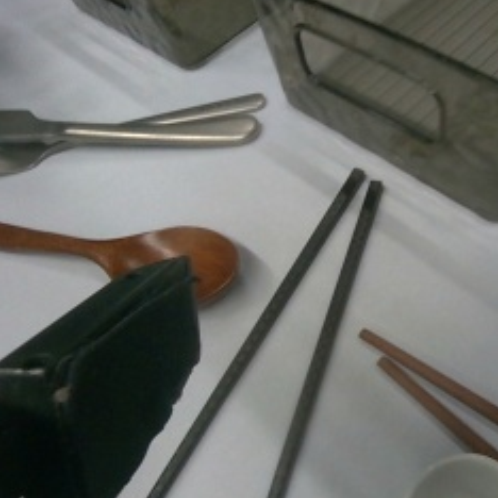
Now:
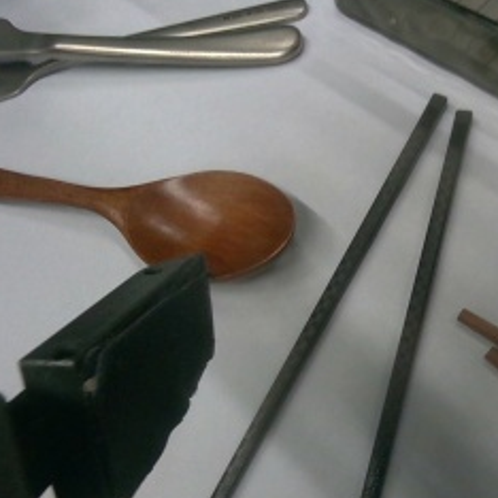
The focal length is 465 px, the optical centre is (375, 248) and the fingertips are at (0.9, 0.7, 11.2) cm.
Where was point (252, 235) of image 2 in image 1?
[207, 274]
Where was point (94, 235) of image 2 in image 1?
[85, 276]
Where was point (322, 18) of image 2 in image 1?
[276, 109]
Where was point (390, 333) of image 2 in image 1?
[308, 348]
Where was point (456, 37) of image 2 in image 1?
[373, 126]
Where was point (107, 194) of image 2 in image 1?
[98, 245]
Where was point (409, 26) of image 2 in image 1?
[338, 117]
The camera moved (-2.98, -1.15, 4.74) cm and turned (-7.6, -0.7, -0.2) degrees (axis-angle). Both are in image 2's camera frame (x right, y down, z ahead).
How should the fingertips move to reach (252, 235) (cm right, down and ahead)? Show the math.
Same point in image 1: (207, 274)
Lens distortion: small
Without the rotation = (207, 274) rotated by (7.6, 0.7, 0.2) degrees = (213, 212)
Parallax in x = 213 - 252 = -39 px
Pixels from centre = 213 - 375 = -162 px
Depth = (focal length * move right - pixels from centre * move ahead) / parallax = (465 * (-2.98) - (-162) * 4.74) / (-39) = (-1385.7 - (-767.88)) / (-39) = -617.82 / (-39) = 15.8 cm
Right of the camera = (x - centre x) * depth / focal length = (252 - 375) * 15.8 / 465 = -4.2 cm
Down from the camera = (y - centre y) * depth / focal length = (235 - 248) * 15.8 / 465 = -0.4 cm
Offset = (right, down, depth) - fingertips = (-4.2, -0.4, 15.8) - (0.9, 0.7, 11.2) = (-5.1, -1.1, 4.6) cm
Between the fingers? no
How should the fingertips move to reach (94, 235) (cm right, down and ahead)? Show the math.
Same point in image 1: (85, 276)
Lens distortion: small
Without the rotation = (85, 276) rotated by (7.6, 0.7, 0.2) degrees = (93, 213)
Parallax in y = 213 - 235 = -22 px
Pixels from centre = 213 - 248 = -35 px
Depth = (focal length * move down - pixels from centre * move ahead) / parallax = (465 * (-1.15) - (-35) * 4.74) / (-22) = (-534.75 - (-165.9)) / (-22) = -368.85 / (-22) = 16.8 cm
Right of the camera ~ -10.3 cm
Down from the camera ~ -0.5 cm
Offset = (right, down, depth) - fingertips = (-10.3, -0.5, 16.8) - (0.9, 0.7, 11.2) = (-11.2, -1.2, 5.6) cm
Between the fingers? no
